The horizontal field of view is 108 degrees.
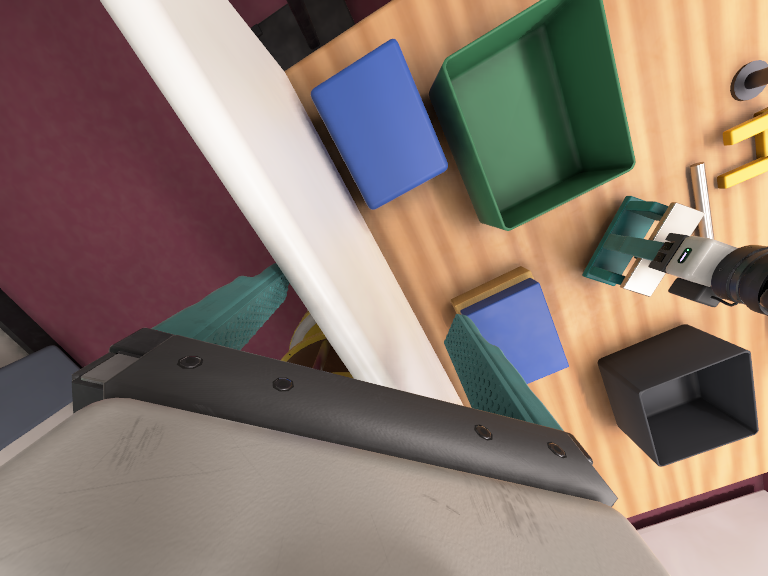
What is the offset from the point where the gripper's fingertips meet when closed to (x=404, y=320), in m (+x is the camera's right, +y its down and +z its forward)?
(0.033, 0.028, 0.158)

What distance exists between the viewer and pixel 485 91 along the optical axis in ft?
1.342

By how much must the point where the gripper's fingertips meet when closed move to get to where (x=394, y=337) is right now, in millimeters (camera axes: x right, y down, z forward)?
(17, 29, 48)

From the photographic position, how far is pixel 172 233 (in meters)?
1.178

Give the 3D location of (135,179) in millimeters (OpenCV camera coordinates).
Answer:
(-989, -432, 1108)

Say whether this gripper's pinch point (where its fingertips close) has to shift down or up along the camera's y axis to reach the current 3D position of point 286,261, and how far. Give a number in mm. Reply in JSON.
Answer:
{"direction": "up", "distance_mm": 25}

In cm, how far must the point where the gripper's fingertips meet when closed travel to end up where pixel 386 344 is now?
3.1

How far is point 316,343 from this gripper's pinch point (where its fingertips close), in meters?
0.721

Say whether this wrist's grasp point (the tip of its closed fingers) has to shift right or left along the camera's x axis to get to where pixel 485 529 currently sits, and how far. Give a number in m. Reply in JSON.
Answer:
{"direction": "right", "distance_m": 0.025}

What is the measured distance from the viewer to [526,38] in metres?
0.389

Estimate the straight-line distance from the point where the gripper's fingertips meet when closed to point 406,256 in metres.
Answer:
0.317

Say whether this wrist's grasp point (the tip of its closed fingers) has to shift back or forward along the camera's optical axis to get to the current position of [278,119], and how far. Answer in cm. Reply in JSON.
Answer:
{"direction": "forward", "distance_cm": 2.4}

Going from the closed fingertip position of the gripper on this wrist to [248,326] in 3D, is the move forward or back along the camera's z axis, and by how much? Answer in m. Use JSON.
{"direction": "back", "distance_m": 0.061}

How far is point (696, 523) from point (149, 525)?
2871 millimetres

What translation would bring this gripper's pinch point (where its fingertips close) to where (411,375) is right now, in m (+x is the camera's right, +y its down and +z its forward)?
(0.030, 0.059, 0.040)

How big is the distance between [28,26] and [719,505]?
399.8 centimetres

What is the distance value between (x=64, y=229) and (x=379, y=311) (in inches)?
65.16

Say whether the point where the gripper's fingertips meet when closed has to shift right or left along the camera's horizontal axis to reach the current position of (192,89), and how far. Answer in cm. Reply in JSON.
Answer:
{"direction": "left", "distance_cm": 6.9}

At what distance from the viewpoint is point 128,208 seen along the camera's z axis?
1.143 m

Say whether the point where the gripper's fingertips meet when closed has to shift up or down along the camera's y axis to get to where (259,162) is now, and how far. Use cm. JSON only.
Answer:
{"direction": "up", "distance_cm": 7.0}
